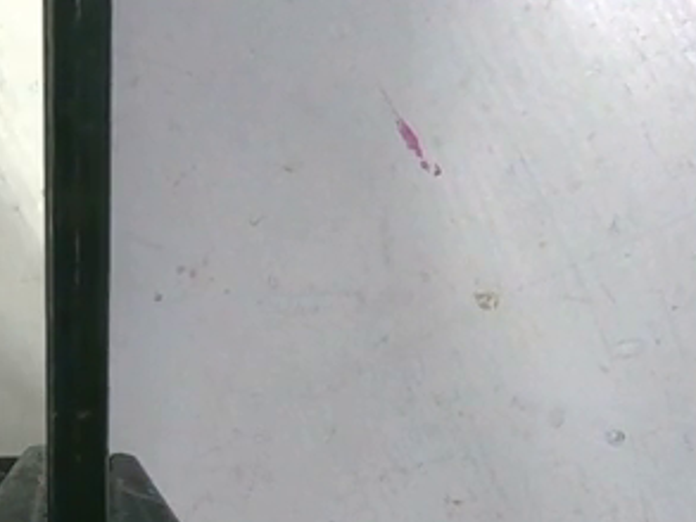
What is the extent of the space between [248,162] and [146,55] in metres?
0.04

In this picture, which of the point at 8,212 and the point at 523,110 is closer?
the point at 523,110

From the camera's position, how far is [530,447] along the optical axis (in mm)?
265

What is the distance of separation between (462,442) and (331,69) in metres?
0.10

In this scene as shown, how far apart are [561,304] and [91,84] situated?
190mm

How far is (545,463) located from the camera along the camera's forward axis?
265mm

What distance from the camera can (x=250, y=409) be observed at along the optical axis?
0.29 m

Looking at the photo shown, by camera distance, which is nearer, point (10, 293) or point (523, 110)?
point (523, 110)

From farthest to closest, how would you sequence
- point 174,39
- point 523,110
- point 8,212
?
1. point 8,212
2. point 174,39
3. point 523,110

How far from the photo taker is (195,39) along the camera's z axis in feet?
0.90

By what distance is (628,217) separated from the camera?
25.1cm

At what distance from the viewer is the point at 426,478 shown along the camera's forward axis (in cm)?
27.4

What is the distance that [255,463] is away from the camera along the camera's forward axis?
28.8cm

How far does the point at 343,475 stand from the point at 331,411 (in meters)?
0.02

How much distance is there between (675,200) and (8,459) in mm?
200

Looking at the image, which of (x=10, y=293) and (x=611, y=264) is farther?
(x=10, y=293)

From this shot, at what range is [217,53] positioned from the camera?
0.27 m

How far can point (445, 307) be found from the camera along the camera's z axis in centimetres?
26.6

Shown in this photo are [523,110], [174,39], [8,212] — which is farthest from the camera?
[8,212]

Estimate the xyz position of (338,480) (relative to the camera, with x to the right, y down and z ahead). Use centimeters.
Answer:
(-0.3, 5.9, 28.1)

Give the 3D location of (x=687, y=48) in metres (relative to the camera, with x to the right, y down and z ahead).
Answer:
(0.069, -0.044, 0.243)

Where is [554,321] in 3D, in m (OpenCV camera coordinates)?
(0.047, 0.015, 0.259)

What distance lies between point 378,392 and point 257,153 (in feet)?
0.23
